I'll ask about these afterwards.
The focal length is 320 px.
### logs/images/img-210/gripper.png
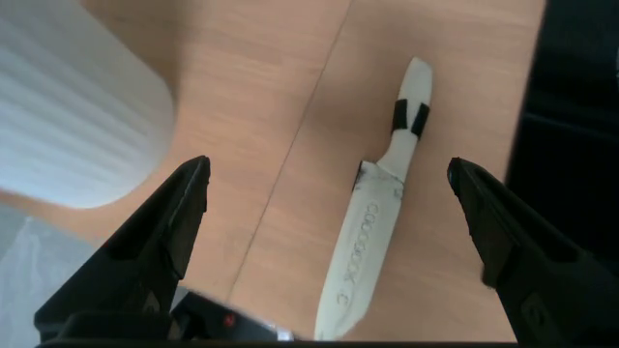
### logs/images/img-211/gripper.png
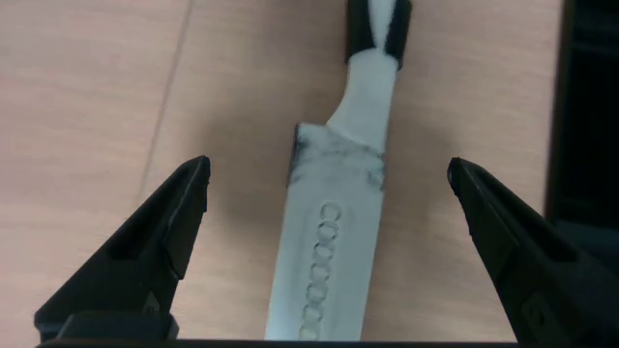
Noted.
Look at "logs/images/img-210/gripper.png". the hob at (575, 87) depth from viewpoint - 28 cm
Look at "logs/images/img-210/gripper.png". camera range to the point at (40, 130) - 20 cm
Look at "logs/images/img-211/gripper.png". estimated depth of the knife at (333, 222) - 13 cm
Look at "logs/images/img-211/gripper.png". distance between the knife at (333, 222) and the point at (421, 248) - 4 cm
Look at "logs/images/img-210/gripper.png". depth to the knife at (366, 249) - 25 cm
